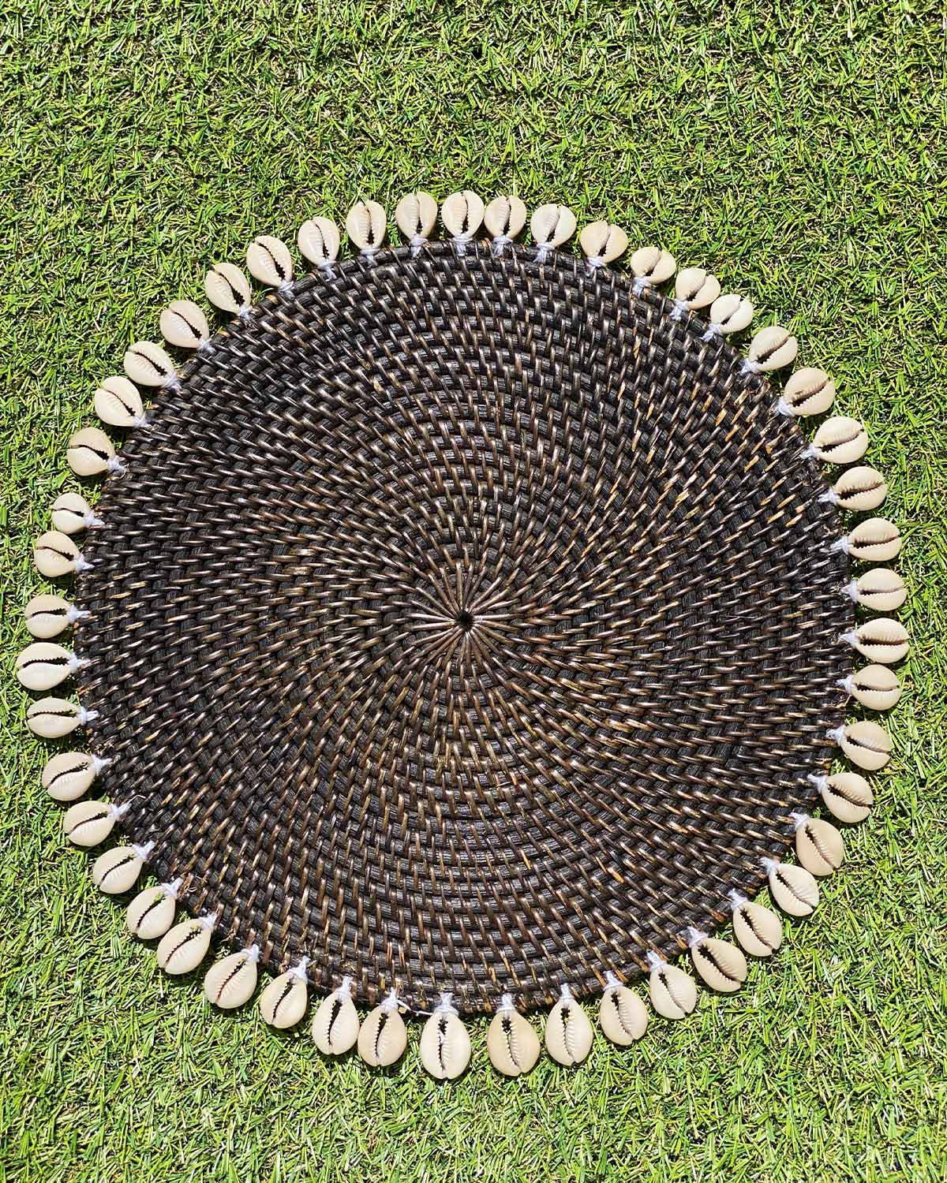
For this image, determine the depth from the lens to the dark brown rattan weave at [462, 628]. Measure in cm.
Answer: 39.2 cm
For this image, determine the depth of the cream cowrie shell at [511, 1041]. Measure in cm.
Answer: 40.6 cm
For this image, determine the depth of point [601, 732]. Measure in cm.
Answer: 39.3 cm
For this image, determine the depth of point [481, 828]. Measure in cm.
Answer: 39.4 cm
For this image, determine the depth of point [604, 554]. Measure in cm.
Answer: 39.4 cm
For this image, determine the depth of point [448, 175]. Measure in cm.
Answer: 44.8 cm
